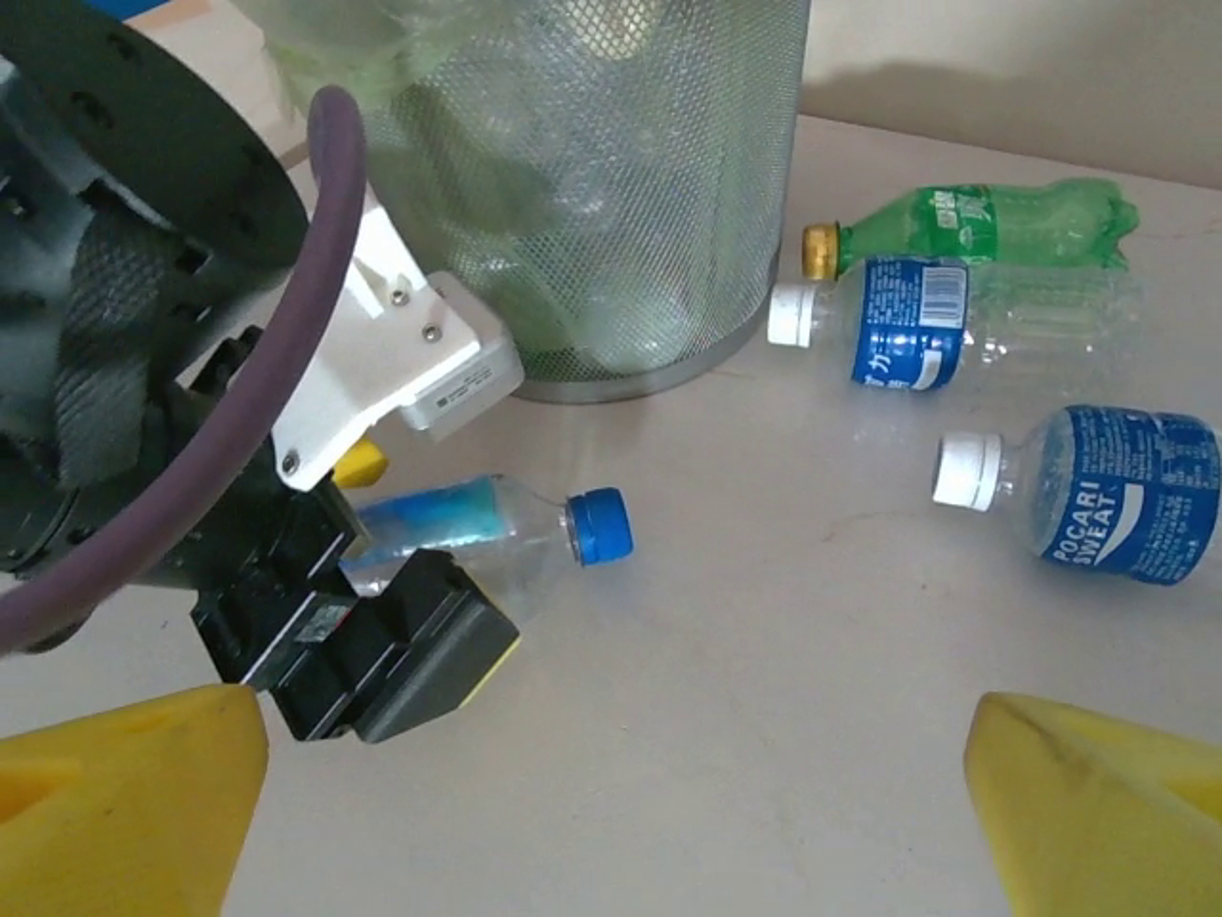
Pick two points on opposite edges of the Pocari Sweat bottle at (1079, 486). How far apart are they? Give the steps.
Physical size ≈ 6.0 cm
Endpoints: (1070, 563), (1089, 406)
Size in the image = √((1089 - 1070)² + (563 - 406)²) = 158 px
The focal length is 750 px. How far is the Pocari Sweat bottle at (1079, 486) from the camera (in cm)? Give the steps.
Depth = focal length · physical size / size in the image = 750 · 6.0 / 158 = 28.5 cm
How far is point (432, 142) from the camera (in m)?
0.303
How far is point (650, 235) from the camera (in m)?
0.329
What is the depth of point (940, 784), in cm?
25.9
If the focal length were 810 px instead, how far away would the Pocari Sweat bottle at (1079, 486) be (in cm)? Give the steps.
Depth = focal length · physical size / size in the image = 810 · 6.0 / 158 = 30.8 cm
